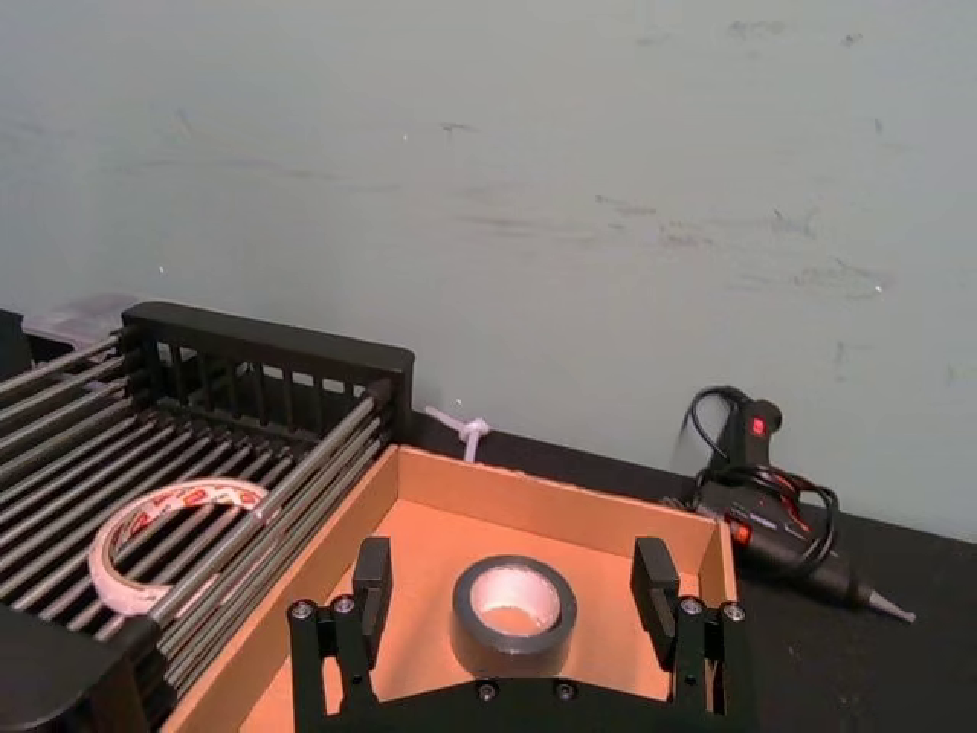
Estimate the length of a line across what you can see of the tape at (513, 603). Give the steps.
True size ≈ 5.6 cm
Edge pixels: (454, 616), (574, 616)
Size in pixels = 574 - 454 = 120 px
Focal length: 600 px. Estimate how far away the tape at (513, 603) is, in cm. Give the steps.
Distance from the camera = focal length · true size / size in pixels = 600 · 5.6 / 120 = 28.0 cm
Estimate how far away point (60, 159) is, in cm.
52.3
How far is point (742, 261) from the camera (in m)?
0.376
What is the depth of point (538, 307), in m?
0.432
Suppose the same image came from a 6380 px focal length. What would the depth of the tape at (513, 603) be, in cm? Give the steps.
Distance from the camera = focal length · true size / size in pixels = 6380 · 5.6 / 120 = 297.7 cm
